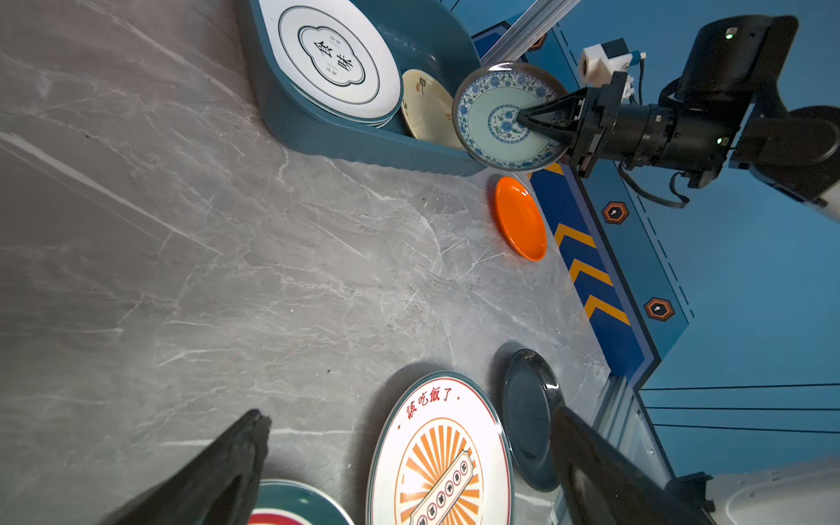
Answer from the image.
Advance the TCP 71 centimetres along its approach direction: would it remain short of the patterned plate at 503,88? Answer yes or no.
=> No
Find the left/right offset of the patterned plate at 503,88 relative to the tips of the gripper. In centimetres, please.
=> right: 12.3
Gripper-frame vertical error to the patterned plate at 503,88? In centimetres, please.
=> up: 10.0
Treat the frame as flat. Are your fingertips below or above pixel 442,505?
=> Above
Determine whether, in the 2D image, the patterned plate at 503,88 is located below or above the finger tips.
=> Above
